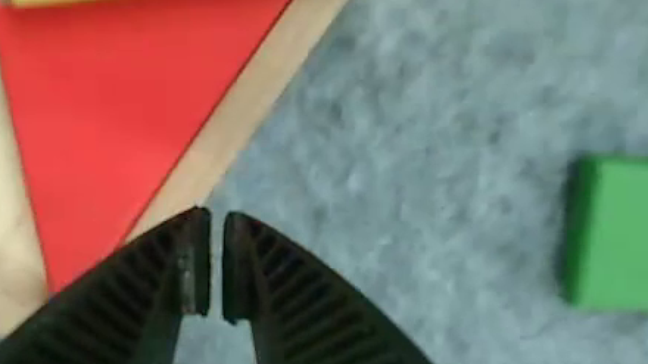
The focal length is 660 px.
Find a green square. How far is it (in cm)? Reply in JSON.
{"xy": [638, 214], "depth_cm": 15.0}
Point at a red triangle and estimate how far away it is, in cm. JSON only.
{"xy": [114, 81], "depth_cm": 13.7}
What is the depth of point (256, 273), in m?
0.104
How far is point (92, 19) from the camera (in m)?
0.134
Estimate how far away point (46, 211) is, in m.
0.140
